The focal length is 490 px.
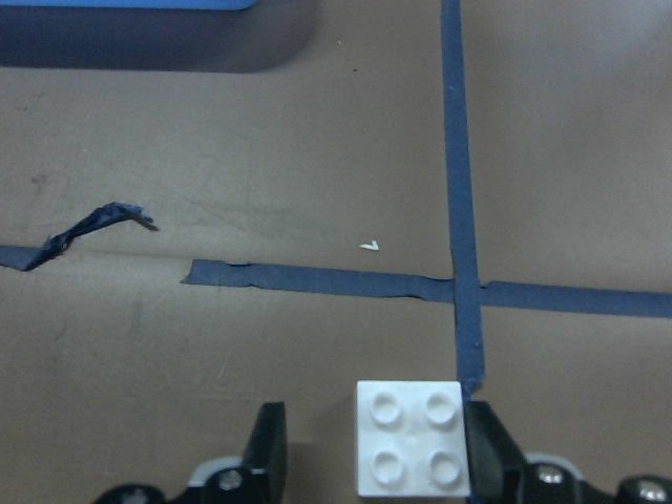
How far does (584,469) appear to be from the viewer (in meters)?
0.160

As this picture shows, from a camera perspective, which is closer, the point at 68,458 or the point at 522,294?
the point at 68,458

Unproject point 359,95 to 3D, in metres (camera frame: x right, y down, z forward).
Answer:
(0.010, -0.071, 0.222)

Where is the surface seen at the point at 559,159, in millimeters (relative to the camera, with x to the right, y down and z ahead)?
(95, -40, 211)

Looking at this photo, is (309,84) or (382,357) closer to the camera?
(382,357)

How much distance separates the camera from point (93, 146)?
20.6 cm

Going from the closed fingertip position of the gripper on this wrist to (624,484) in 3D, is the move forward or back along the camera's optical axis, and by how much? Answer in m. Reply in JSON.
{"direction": "back", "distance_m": 0.056}

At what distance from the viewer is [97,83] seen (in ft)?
0.719

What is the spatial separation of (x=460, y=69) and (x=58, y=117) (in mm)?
182

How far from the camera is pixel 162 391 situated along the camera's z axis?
0.544ft

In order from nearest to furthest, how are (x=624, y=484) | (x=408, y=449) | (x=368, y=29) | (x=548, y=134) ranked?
(x=624, y=484) < (x=408, y=449) < (x=548, y=134) < (x=368, y=29)

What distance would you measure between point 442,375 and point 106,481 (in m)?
0.115

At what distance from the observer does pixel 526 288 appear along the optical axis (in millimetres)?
186

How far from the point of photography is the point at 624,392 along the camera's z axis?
17.1 cm

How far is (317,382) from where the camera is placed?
0.169m

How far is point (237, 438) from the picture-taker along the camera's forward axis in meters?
0.160

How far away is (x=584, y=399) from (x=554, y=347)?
0.065ft

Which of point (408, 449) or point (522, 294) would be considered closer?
point (408, 449)

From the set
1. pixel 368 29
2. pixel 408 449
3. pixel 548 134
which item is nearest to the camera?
pixel 408 449

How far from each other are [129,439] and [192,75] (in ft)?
0.511

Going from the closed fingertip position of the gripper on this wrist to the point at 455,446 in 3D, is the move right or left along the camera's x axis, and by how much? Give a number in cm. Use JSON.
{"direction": "right", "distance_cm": 2.2}

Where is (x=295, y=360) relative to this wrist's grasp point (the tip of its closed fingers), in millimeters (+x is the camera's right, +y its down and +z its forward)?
(-27, -19, 11)

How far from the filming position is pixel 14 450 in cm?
15.6

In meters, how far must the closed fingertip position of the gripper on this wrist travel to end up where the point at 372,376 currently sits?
0.017

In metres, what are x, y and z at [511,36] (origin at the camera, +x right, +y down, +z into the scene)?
(0.086, -0.106, 0.240)

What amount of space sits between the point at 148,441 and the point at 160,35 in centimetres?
18.2

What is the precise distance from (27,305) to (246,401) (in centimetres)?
8.8
